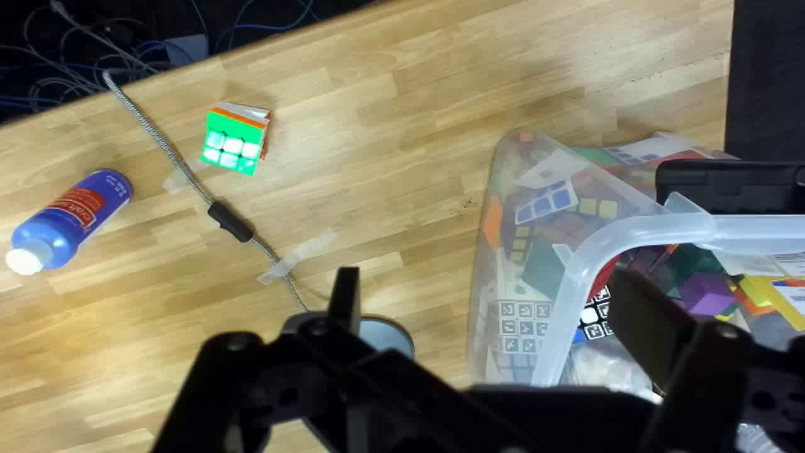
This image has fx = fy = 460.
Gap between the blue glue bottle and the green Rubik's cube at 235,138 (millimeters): 111 mm
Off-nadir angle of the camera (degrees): 29°
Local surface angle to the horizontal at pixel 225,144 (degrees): 6°
